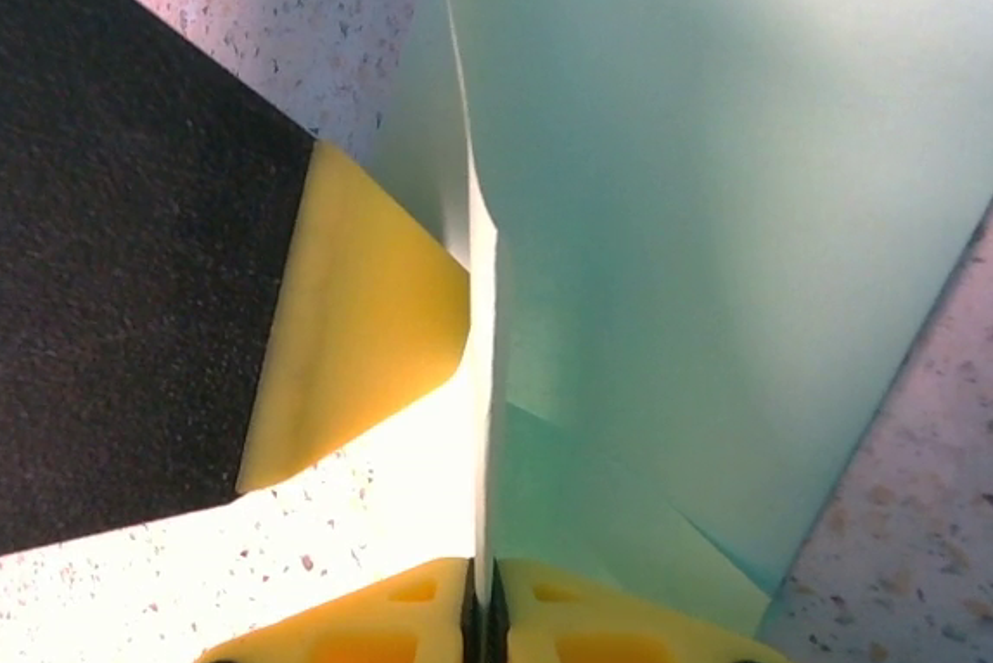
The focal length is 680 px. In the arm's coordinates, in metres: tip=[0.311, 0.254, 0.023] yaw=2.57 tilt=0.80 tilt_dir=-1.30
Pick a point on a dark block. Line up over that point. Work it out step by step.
Dark block: pixel (111, 186)
Where the gripper would land: (540, 565)
Offset right in the image ~ -0.003 m
Offset up in the image ~ 0.047 m
Image right, in the arm's axes = (cos(yaw), sin(yaw)) = (cos(2.57), sin(2.57)) = (-0.841, 0.541)
Image up, in the arm's axes = (-sin(yaw), cos(yaw)) = (-0.541, -0.841)
Move = offset right * image right + offset up * image up = -0.003 * (-0.841, 0.541) + 0.047 * (-0.541, -0.841) = (-0.023, -0.041) m
New position = tip + move = (0.311, 0.254) + (-0.023, -0.041) = (0.288, 0.213) m
Length of the move = sqrt((-0.023)**2 + (-0.041)**2) = 0.047 m
Lined up before the move (within 0.02 m)? 0.047 >= 0.02, so no
